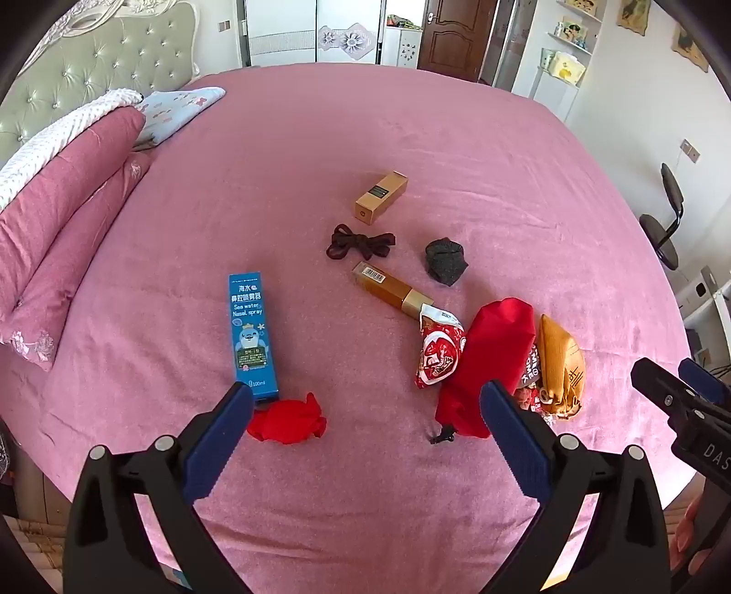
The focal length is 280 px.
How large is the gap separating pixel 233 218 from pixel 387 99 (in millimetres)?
715

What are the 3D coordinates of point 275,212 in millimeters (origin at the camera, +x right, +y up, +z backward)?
(-169, 172, -482)

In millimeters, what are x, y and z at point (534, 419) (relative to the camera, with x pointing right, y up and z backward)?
(57, -39, -77)

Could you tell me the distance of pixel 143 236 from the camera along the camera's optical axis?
448 mm

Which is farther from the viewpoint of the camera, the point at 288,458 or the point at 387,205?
the point at 387,205

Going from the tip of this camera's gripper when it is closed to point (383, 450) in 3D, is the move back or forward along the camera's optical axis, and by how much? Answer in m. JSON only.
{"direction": "forward", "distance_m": 0.165}

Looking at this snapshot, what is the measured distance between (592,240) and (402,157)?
0.505 meters

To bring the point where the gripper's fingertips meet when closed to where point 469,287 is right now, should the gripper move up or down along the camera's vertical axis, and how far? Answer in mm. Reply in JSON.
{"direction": "up", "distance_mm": 62}

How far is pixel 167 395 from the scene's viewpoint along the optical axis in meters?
0.307

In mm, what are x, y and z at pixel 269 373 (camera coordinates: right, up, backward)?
(-111, -78, -301)

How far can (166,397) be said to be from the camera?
0.305 m

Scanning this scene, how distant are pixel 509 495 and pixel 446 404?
0.528ft

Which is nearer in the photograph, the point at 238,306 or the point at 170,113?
the point at 238,306

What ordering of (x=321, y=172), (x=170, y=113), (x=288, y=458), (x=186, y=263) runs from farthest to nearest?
1. (x=170, y=113)
2. (x=321, y=172)
3. (x=186, y=263)
4. (x=288, y=458)

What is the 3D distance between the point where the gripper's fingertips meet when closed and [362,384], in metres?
0.217

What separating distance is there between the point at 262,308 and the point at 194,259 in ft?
0.680

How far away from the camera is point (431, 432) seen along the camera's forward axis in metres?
0.308

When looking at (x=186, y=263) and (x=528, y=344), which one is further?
(x=186, y=263)

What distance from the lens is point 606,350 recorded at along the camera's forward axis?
365 millimetres

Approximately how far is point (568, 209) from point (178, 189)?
96.9 cm

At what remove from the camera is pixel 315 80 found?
0.897 m

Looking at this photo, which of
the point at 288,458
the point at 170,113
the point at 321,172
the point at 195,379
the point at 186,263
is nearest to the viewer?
the point at 288,458

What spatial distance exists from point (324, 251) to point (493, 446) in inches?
14.77

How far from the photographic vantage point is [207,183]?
525mm

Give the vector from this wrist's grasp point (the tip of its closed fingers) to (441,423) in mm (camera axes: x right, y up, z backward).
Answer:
(84, -98, -157)

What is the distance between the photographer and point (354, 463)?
287mm

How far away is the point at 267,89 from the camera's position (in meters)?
0.848
